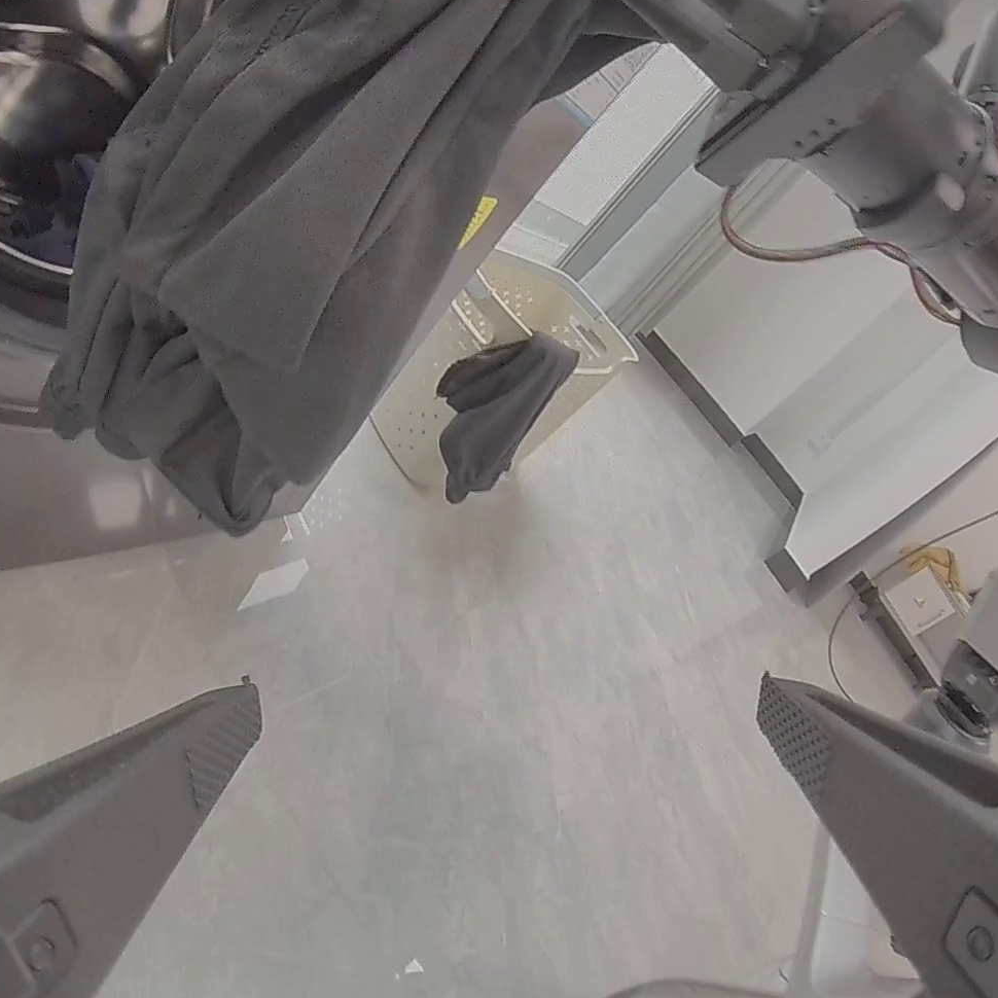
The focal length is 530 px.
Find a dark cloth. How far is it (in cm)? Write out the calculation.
Location: (502, 387)
Opposite edges: (446, 466), (532, 334)
Apparent size = √((532 − 446)² + (466 − 334)²) = 158 px
Physical size ≈ 21.9 cm
Depth = focal length × physical size / apparent size = 530 × 21.9 / 158 = 73.5 cm
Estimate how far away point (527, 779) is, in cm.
63.7
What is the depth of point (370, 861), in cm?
45.4
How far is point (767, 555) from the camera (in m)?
1.77
